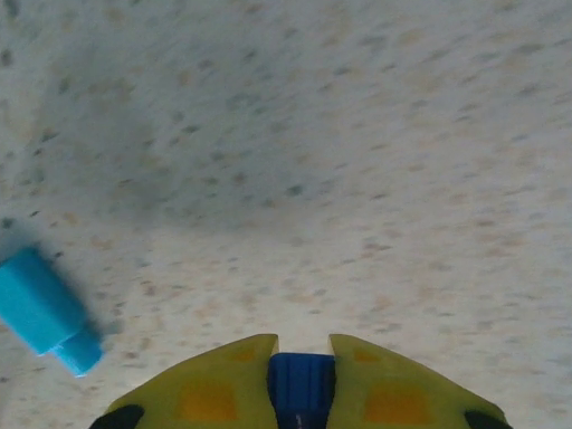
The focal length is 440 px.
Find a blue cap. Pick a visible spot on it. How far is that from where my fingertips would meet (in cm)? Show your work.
Where the fingertips would meet: at (301, 361), depth ≈ 9.3 cm
Blue cap: at (24, 292), depth ≈ 10.4 cm
Ahead = object depth − fingertip depth = 10.4 − 9.3 = 1.1 cm
Right of the fingertips ≈ -6.7 cm
Down from the fingertips ≈ -1.2 cm
Distance = √(ahead² + right² + down²) = √(1.1² + (-6.7)² + (-1.2)²) = 6.9 cm
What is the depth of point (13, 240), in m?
0.11
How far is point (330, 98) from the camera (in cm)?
11.4
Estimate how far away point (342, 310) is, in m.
0.13
